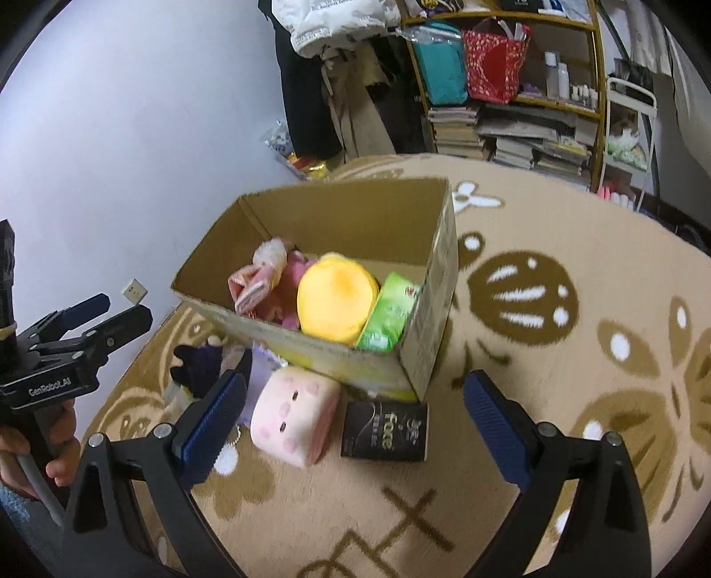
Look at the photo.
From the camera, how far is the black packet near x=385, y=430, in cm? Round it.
19 centimetres.
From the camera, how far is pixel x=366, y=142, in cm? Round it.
101 centimetres.
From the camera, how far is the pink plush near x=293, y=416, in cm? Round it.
18 centimetres.
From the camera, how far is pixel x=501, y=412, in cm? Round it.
7 centimetres.
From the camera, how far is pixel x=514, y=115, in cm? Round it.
73 centimetres.
